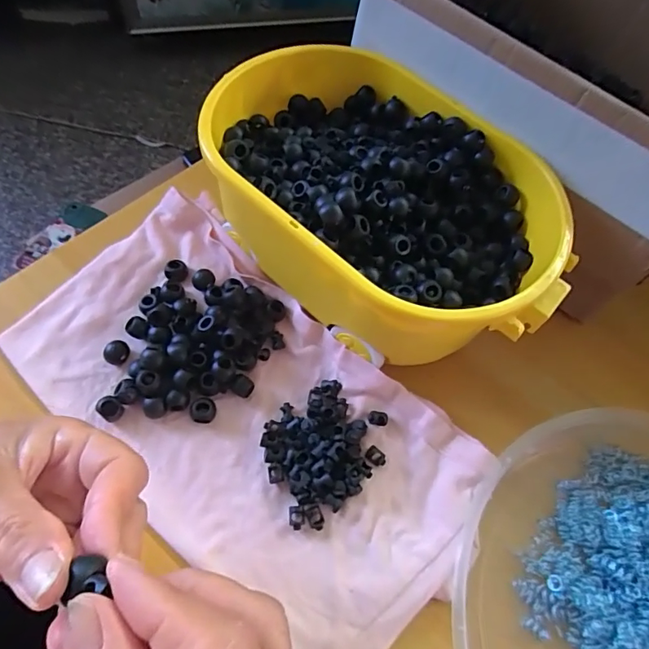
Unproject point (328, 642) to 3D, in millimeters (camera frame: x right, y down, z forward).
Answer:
(2, 163, 258)

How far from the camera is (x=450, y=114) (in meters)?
0.317

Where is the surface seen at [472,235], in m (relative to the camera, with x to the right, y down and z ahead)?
(0.098, -0.060, 0.313)

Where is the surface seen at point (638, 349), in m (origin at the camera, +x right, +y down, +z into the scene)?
(0.240, 0.018, 0.367)

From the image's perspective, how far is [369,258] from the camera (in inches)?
11.08

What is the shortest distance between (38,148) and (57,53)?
0.347 m

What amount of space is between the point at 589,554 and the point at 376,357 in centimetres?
16.6

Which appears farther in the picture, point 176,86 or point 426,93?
point 176,86

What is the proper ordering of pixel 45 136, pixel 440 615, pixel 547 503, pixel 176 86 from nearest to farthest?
pixel 440 615
pixel 547 503
pixel 45 136
pixel 176 86

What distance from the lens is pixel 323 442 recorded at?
0.287 metres

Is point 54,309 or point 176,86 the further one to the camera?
point 176,86

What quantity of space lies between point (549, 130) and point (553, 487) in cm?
22.4

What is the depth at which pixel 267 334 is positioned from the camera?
32.5 cm

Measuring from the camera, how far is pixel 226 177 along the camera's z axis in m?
0.264

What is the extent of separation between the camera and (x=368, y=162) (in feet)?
0.953

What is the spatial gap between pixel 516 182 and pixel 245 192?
0.596ft

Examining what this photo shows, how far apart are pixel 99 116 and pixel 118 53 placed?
249 millimetres

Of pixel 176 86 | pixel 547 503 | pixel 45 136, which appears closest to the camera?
pixel 547 503

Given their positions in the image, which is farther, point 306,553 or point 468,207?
point 468,207

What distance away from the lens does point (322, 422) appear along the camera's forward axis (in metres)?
0.303

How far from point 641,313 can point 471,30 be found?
0.790 feet

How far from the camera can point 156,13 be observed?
1.225 meters

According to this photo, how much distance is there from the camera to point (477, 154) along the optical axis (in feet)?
1.030
